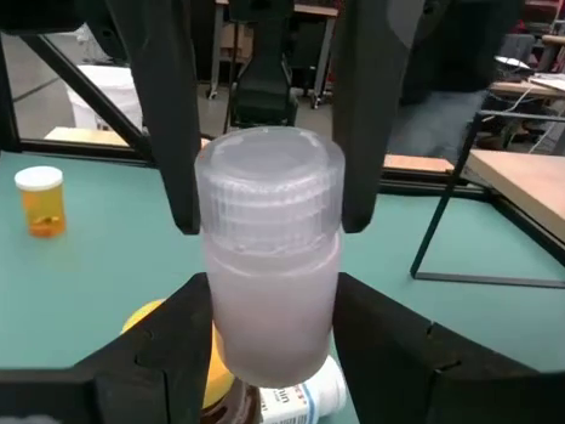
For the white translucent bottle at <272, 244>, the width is 3.1 centimeters.
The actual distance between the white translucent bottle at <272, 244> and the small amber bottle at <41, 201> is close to 38.3 centimeters.
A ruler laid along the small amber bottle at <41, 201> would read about 7.5 centimeters.
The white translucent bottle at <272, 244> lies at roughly 7.9 centimeters from the camera.
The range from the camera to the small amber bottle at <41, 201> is 40.3 centimeters.
